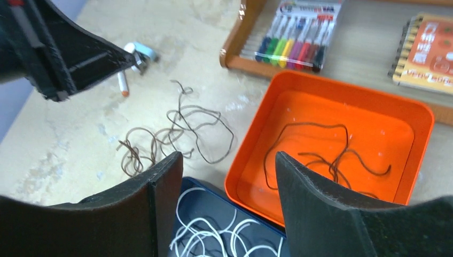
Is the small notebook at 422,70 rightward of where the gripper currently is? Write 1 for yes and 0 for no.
1

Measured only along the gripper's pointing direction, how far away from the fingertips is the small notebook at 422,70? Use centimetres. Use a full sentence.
In the gripper's forward direction, the gap from the tips to the small notebook at 422,70 measures 15.2 centimetres.

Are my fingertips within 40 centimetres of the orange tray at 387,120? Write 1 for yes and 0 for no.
1

